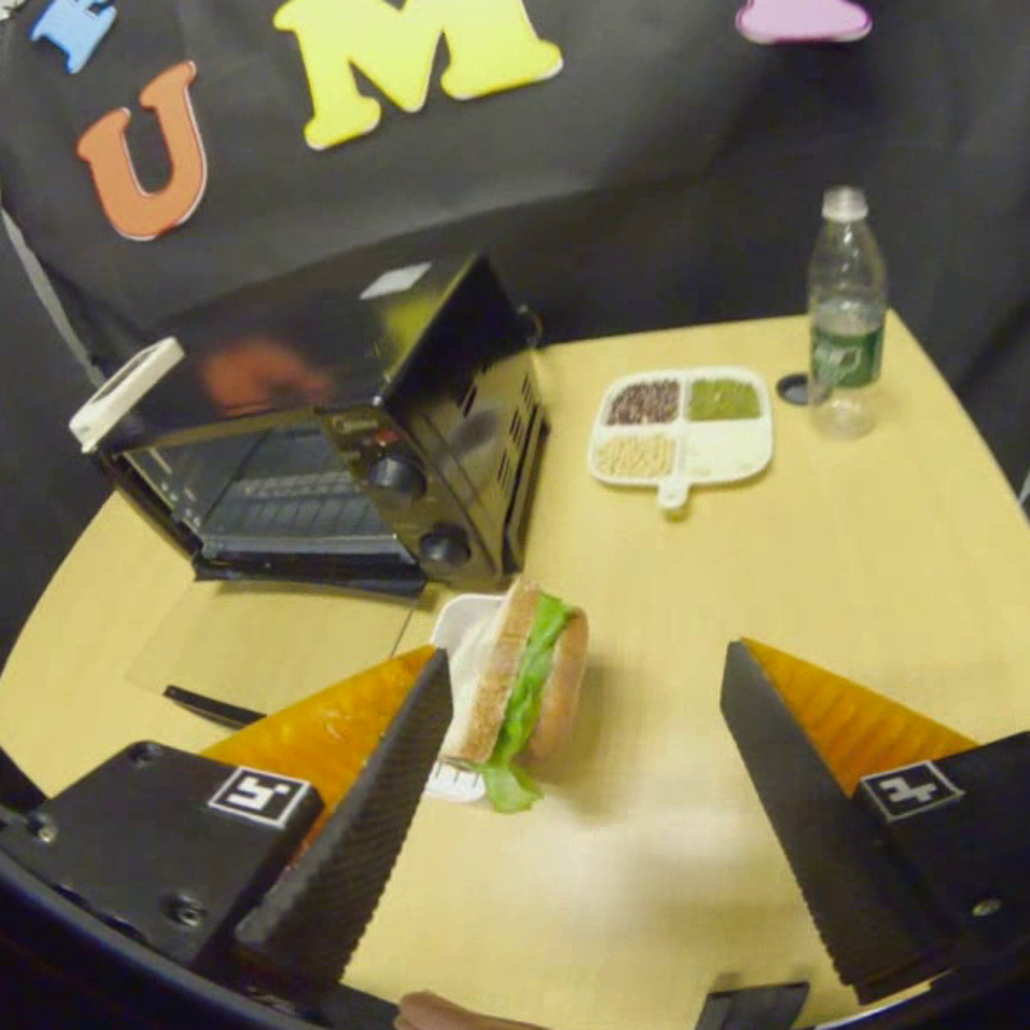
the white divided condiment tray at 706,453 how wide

It's about 160 mm across.

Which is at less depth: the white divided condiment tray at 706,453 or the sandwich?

The sandwich is in front.

